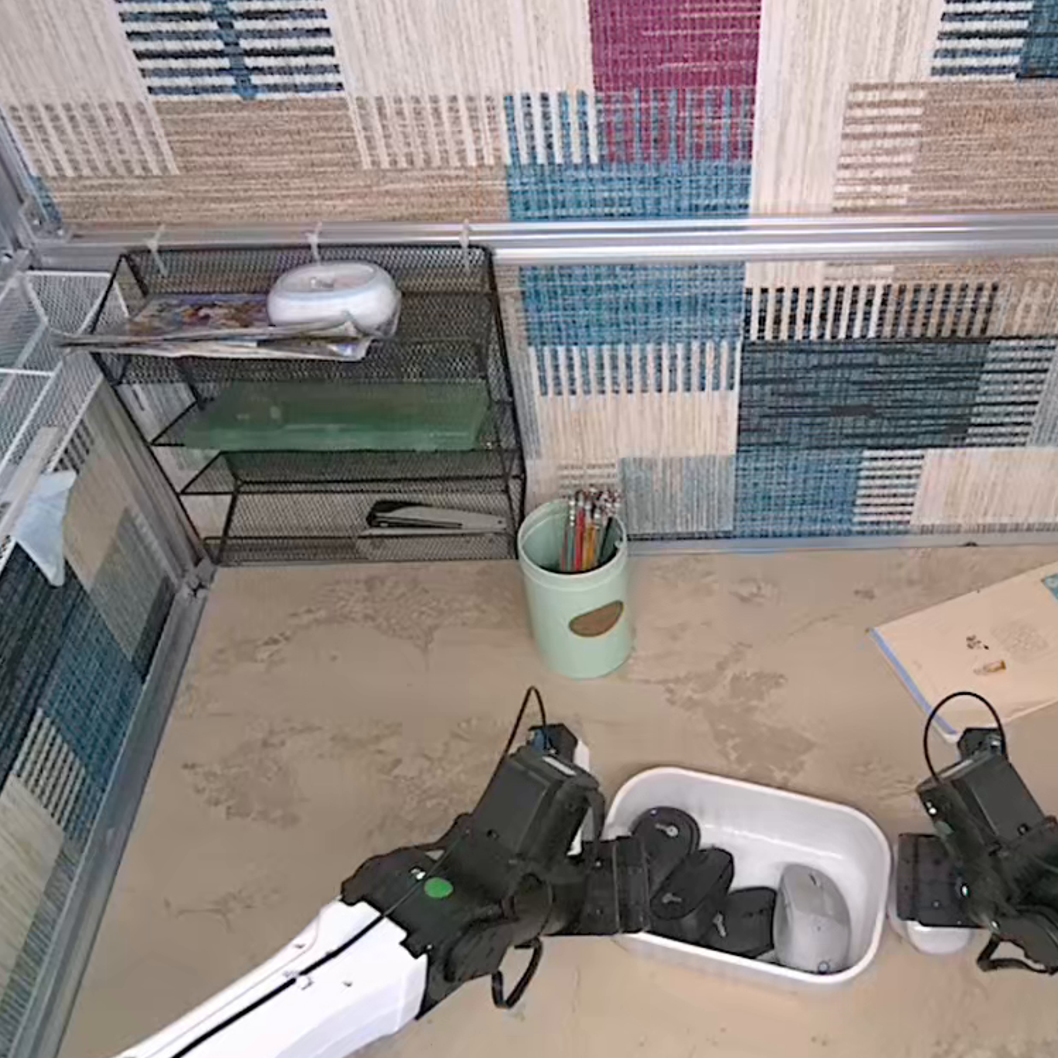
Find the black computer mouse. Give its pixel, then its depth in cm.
(742, 924), 91.3 cm
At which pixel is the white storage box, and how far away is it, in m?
(764, 828), 0.973 m
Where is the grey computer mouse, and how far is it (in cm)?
(812, 923), 88.9 cm
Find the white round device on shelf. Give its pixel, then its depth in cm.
(318, 294), 89.2 cm
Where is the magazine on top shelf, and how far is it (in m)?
(175, 324), 0.929 m
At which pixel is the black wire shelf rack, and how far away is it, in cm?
(328, 403), 109.6 cm
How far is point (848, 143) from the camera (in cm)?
91.1
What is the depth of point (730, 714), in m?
1.084
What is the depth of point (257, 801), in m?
1.025
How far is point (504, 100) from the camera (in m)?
0.874
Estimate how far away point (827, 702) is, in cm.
109.3
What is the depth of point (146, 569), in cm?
118.8
